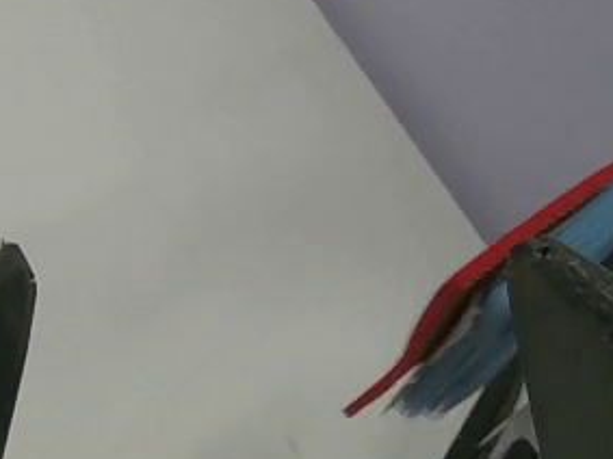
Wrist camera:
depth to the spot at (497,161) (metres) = 0.829
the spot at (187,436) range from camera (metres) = 0.454
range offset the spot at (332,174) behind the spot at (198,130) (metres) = 0.098
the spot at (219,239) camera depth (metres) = 0.551
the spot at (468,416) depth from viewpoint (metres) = 0.659
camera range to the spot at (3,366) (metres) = 0.135
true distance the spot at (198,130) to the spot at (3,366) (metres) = 0.467
